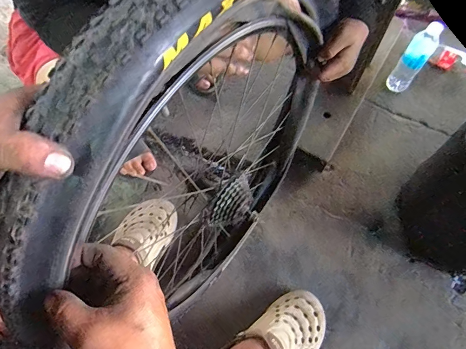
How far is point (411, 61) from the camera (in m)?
0.916
